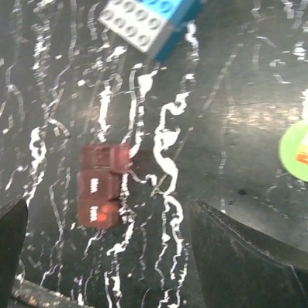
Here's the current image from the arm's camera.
Along where the gripper points, the separation between its tips and the box at column 100, row 185 is 4 inches.
